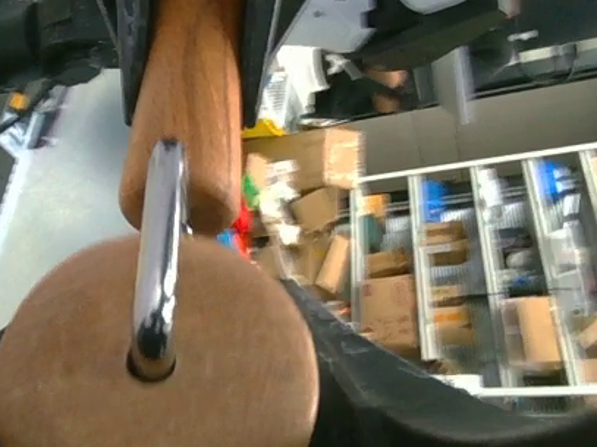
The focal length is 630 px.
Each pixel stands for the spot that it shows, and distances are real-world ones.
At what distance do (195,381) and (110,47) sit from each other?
0.439 meters

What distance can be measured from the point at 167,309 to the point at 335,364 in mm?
30

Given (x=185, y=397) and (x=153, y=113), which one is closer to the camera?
(x=185, y=397)

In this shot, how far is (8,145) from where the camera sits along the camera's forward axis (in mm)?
533

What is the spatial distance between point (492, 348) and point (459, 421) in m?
3.898

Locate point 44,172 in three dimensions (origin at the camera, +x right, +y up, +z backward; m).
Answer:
(-0.246, 0.050, -0.580)

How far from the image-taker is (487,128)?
4.540 m

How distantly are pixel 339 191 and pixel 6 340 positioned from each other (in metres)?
3.850

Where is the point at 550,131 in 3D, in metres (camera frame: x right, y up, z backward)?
(1.631, 0.615, -4.484)

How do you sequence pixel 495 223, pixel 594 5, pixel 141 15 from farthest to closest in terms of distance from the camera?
pixel 495 223 → pixel 594 5 → pixel 141 15

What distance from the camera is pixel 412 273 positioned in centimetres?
407.2

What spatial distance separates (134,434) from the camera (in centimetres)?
7.0

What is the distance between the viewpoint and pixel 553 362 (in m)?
3.525

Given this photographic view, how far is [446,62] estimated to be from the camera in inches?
41.50

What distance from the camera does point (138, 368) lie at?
0.237 ft

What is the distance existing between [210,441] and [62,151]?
1.962 ft

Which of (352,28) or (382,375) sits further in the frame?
(352,28)

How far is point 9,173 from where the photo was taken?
0.530 metres

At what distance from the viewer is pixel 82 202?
63.8cm

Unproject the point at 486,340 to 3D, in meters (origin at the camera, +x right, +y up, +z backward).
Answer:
(1.032, -0.660, -3.797)

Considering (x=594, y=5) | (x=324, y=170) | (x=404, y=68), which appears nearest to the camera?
(x=404, y=68)

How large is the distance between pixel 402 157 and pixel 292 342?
4.653 meters

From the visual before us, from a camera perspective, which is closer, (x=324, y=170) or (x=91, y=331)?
(x=91, y=331)
